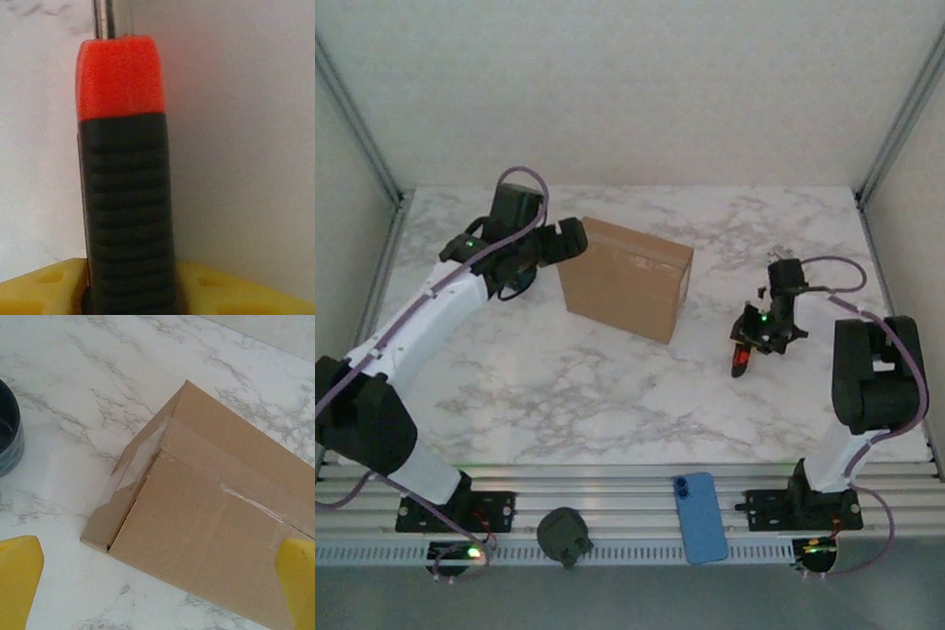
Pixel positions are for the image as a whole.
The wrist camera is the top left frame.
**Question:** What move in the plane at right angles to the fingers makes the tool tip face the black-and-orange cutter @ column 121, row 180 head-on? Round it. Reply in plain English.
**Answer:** 0.00m to the left and 0.04m up in the tool frame.

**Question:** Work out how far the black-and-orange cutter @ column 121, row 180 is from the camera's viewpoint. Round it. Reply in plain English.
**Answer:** It's 0.06m away.

